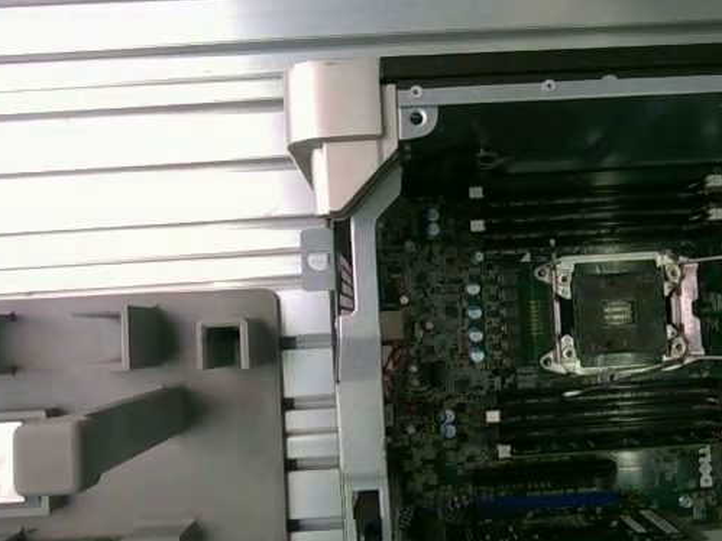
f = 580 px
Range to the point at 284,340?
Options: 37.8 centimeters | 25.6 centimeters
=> 37.8 centimeters
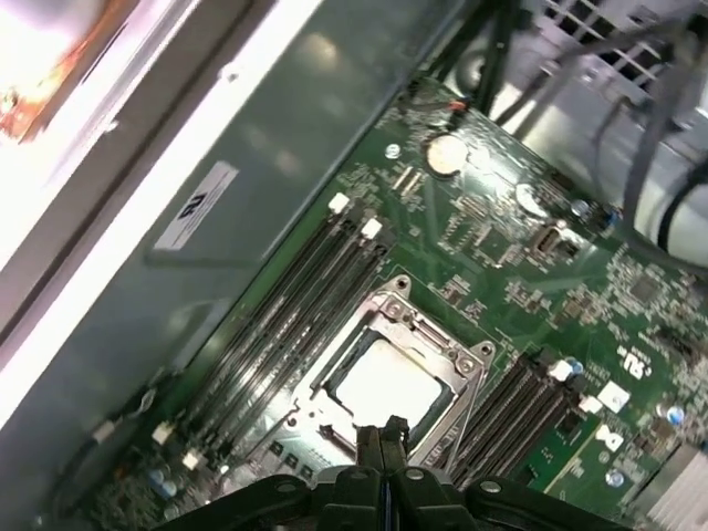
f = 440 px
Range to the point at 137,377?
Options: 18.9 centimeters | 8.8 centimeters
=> 18.9 centimeters
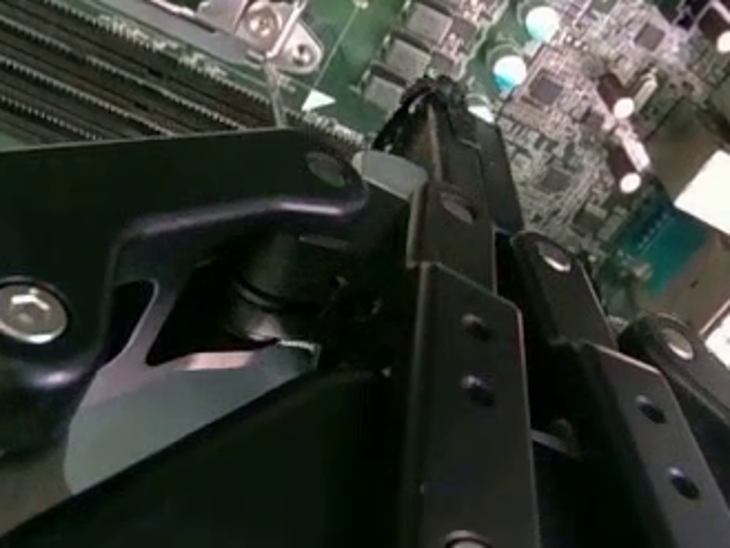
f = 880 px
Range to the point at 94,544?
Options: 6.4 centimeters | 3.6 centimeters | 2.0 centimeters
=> 6.4 centimeters
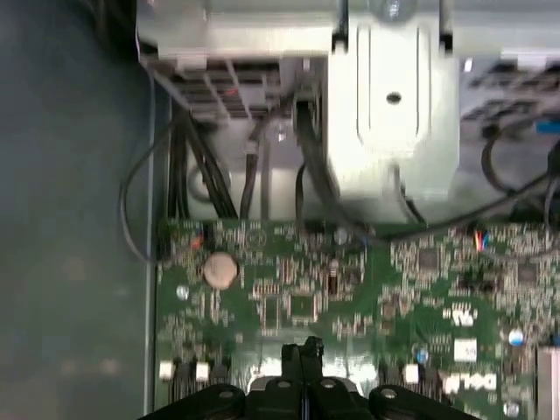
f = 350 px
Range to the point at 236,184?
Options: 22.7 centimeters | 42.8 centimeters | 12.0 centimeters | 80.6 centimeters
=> 22.7 centimeters
